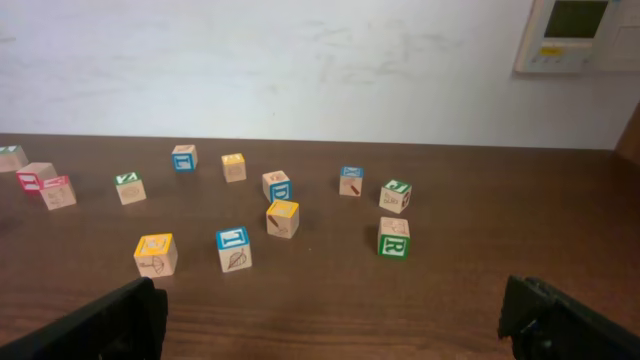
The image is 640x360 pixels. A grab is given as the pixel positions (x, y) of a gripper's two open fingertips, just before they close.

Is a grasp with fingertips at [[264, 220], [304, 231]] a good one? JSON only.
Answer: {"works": true}

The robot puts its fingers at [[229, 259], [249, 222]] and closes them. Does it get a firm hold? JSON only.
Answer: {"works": false, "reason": "misses"}

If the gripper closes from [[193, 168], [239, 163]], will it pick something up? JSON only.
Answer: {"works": false, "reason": "misses"}

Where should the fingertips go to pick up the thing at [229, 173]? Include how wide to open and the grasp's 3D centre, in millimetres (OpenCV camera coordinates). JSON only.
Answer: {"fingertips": [[210, 176], [258, 170]], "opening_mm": 71, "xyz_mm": [-124, -8, 490]}

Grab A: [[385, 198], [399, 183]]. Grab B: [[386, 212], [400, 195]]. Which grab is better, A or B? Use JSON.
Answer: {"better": "B", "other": "finger_hits_object"}

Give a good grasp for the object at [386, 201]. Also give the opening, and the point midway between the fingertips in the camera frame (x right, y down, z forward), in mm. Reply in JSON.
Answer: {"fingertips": [[372, 195], [419, 214]], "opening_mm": 67, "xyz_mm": [101, 33, 423]}

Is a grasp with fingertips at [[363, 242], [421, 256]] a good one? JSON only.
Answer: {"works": true}

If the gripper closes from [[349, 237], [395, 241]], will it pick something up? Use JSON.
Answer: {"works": false, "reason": "finger_hits_object"}

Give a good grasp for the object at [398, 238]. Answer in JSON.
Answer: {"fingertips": [[367, 244], [414, 248]]}

